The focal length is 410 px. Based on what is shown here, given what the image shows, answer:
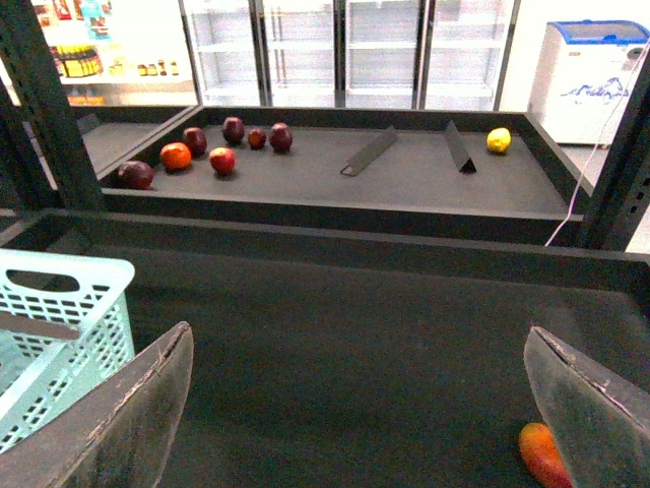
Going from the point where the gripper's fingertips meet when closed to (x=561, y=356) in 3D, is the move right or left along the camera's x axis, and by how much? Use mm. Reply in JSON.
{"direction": "right", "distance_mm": 43}

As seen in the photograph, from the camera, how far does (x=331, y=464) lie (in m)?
0.473

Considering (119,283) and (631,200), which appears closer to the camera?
(119,283)

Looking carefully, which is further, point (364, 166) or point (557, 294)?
point (364, 166)

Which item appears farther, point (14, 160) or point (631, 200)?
point (14, 160)

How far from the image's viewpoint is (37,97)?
0.725 meters

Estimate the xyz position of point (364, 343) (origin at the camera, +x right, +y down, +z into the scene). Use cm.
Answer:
(5.9, 14.4, 61.9)

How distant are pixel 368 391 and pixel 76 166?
29.27 inches

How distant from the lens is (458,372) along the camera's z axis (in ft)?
1.874

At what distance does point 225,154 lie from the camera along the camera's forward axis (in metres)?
1.166

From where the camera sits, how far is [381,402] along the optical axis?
539 millimetres

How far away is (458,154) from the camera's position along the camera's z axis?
123.5 centimetres

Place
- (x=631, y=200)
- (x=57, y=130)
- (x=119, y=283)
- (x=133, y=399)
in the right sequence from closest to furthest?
(x=133, y=399)
(x=119, y=283)
(x=631, y=200)
(x=57, y=130)

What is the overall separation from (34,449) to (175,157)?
48.73 inches

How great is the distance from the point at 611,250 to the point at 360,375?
504 millimetres

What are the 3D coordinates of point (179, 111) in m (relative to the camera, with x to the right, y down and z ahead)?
(-0.581, -0.547, 1.601)

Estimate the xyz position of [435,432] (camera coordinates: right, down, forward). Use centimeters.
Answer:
(13.7, 22.9, 50.1)

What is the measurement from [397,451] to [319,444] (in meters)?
0.095

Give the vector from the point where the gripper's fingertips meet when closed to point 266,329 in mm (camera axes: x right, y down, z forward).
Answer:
(-102, 107, 545)

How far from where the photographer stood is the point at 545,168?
1149 millimetres

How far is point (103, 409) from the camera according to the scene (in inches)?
2.71

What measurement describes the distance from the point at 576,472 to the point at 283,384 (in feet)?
1.676

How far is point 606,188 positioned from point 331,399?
1.877 feet

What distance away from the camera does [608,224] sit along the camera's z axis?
2.247 feet

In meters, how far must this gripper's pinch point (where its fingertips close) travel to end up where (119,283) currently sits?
0.444

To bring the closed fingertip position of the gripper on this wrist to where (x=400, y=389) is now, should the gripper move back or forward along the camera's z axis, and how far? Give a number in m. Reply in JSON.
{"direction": "forward", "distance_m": 0.452}

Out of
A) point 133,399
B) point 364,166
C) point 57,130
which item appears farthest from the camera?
point 364,166
